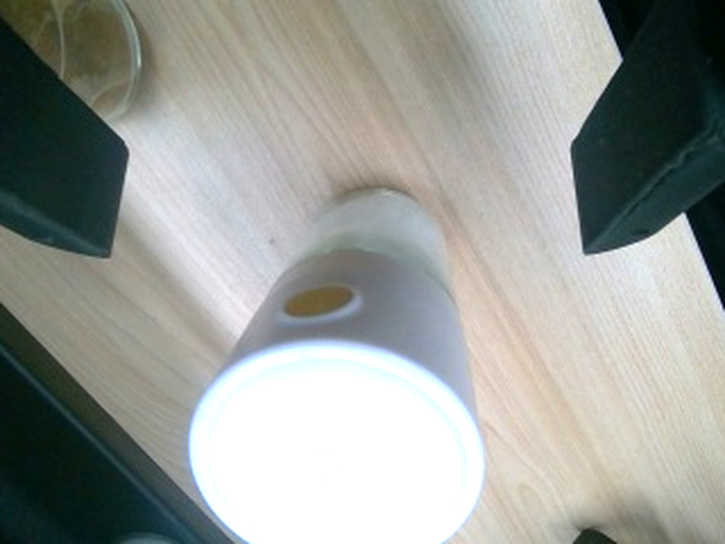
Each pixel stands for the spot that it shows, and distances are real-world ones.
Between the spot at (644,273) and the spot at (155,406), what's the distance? 28.1 cm.
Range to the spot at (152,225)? 25.5 cm.
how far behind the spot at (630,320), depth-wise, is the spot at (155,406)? 5.5 cm.
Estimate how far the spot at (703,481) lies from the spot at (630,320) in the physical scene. 12.5 cm.
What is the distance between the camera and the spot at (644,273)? 23.4 cm.
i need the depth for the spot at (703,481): 28.0 cm.
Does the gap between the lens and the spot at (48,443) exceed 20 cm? Yes.
